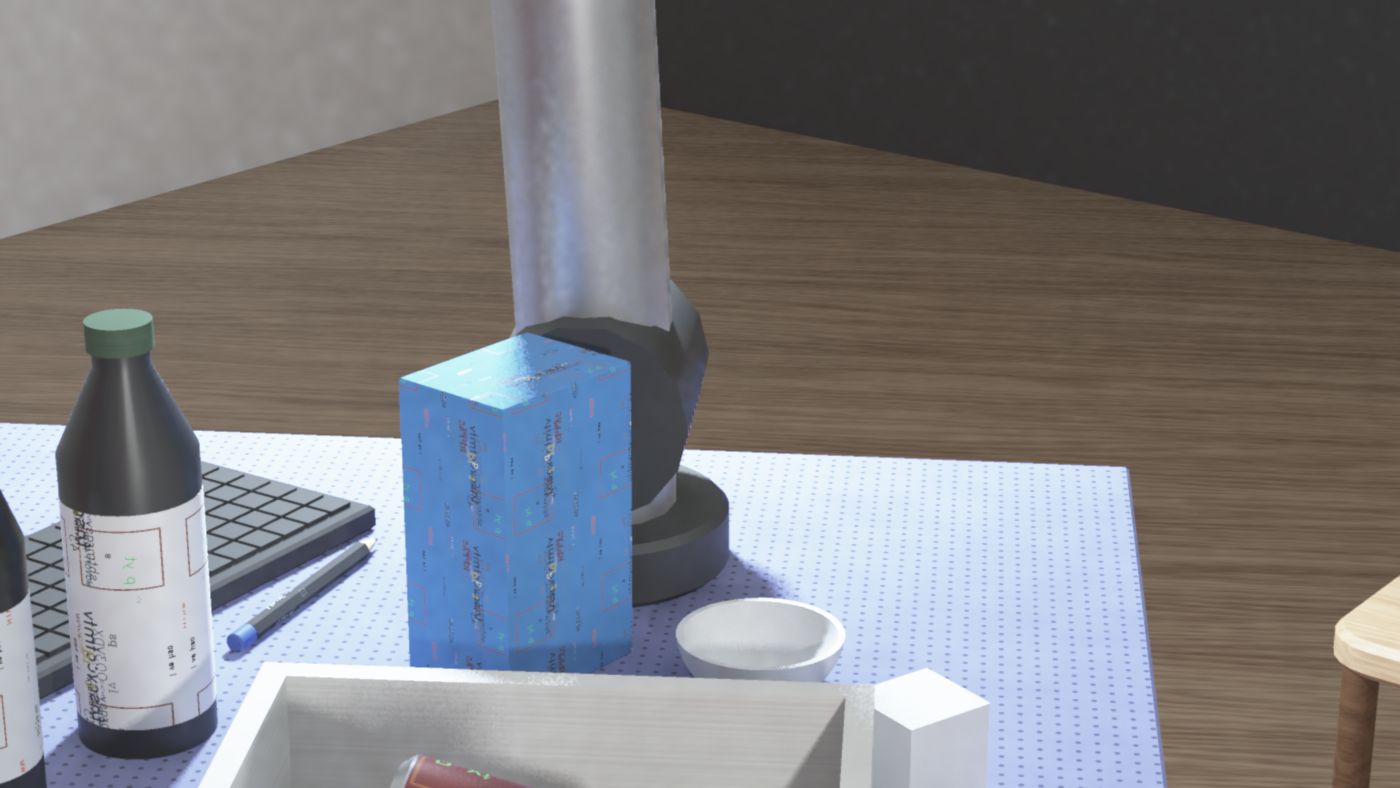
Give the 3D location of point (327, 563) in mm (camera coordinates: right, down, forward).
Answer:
(-195, 89, 1425)

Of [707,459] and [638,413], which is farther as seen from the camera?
[707,459]

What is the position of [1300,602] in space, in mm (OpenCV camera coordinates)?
(707, 246, 3214)

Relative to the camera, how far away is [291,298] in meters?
4.288

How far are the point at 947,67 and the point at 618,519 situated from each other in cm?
376.7

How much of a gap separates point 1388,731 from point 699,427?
1.166 metres

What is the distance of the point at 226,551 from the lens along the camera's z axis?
55.95 inches

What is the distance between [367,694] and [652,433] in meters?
0.266

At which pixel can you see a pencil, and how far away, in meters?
(298, 596), 1.390 meters

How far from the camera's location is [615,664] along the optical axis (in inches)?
52.53

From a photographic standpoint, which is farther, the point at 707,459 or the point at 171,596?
the point at 707,459

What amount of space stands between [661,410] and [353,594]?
0.193 meters

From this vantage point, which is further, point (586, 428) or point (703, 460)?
point (703, 460)

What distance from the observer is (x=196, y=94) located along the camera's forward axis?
4.864 meters

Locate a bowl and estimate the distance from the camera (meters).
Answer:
(760, 641), 1.333 meters

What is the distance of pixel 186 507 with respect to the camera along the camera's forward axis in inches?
47.84

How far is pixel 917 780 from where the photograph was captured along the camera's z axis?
1.180 m

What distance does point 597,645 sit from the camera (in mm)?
1323

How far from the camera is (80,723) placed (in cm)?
125.2
